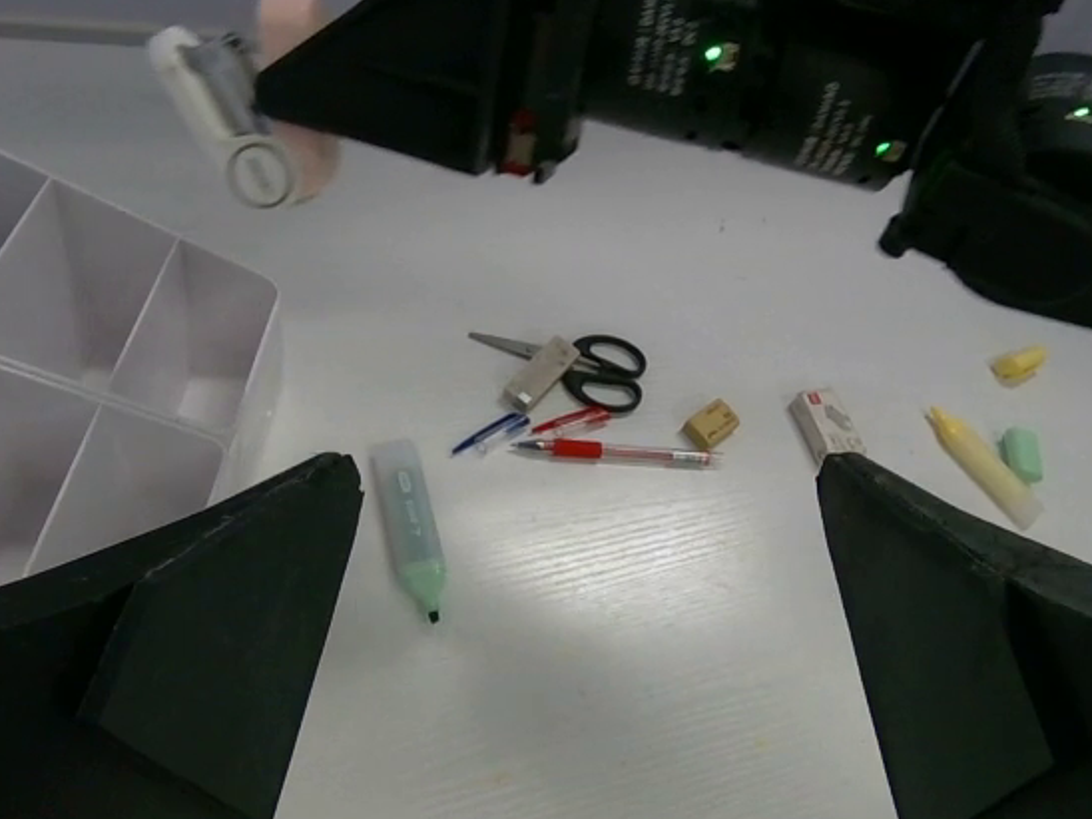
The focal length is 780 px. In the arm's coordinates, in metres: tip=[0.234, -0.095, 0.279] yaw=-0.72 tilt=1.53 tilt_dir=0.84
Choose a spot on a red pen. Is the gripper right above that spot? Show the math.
Red pen: pixel (556, 449)
Where the gripper would land: (441, 754)
Error right in the picture ≈ 0.046 m
Error up in the picture ≈ 0.166 m
Picture right, in the arm's axes = (cos(yaw), sin(yaw)) = (cos(-0.72), sin(-0.72)) = (0.752, -0.659)
Picture up, in the arm's axes = (-sin(yaw), cos(yaw)) = (0.659, 0.752)
Move = error right × picture right + error up × picture up = 0.046 × (0.752, -0.659) + 0.166 × (0.659, 0.752) = (0.144, 0.095) m
Target = tip + move = (0.234, -0.095) + (0.144, 0.095) = (0.378, 0.000) m
Length of the move = √(0.144² + 0.095²) = 0.173 m
Lined up (within 0.02 m)? 0.173 ≥ 0.02, so no
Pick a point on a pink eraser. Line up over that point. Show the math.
Pink eraser: pixel (289, 20)
Where the gripper would land: (441, 754)
Error right in the picture ≈ -0.092 m
Error up in the picture ≈ 0.155 m
Picture right, in the arm's axes = (cos(yaw), sin(yaw)) = (cos(-0.72), sin(-0.72)) = (0.752, -0.659)
Picture up, in the arm's axes = (-sin(yaw), cos(yaw)) = (0.659, 0.752)
Move = error right × picture right + error up × picture up = -0.092 × (0.752, -0.659) + 0.155 × (0.659, 0.752) = (0.033, 0.177) m
Target = tip + move = (0.234, -0.095) + (0.033, 0.177) = (0.267, 0.082) m
Length of the move = √(0.033² + 0.177²) = 0.180 m
Lined up to begin with (within 0.02 m)? 0.180 ≥ 0.02, so no
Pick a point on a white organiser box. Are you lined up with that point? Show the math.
White organiser box: pixel (82, 461)
Where the gripper would land: (441, 754)
Error right in the picture ≈ -0.157 m
Error up in the picture ≈ 0.078 m
Picture right, in the arm's axes = (cos(yaw), sin(yaw)) = (cos(-0.72), sin(-0.72)) = (0.752, -0.659)
Picture up, in the arm's axes = (-sin(yaw), cos(yaw)) = (0.659, 0.752)
Move = error right × picture right + error up × picture up = -0.157 × (0.752, -0.659) + 0.078 × (0.659, 0.752) = (-0.067, 0.162) m
Target = tip + move = (0.234, -0.095) + (-0.067, 0.162) = (0.167, 0.067) m
Length of the move = √((-0.067)² + 0.162²) = 0.175 m
Lined up (within 0.02 m)? 0.175 ≥ 0.02, so no
